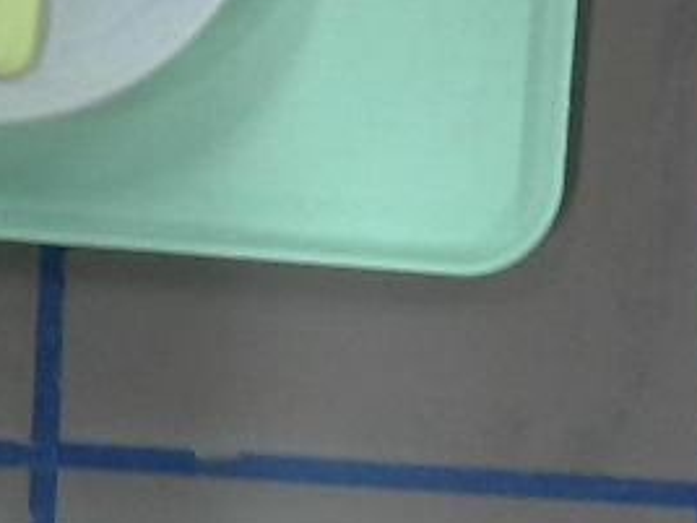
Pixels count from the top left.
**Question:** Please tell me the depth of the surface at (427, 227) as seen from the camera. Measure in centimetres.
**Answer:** 43.3 cm

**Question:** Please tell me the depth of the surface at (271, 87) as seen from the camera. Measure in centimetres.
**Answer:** 43.9 cm

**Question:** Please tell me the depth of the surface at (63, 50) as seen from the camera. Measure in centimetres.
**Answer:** 44.3 cm

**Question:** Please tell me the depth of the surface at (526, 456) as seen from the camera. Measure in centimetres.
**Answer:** 43.0 cm

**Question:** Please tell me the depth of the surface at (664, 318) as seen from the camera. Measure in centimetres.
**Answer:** 42.8 cm

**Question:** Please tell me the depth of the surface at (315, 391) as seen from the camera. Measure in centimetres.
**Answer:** 43.6 cm

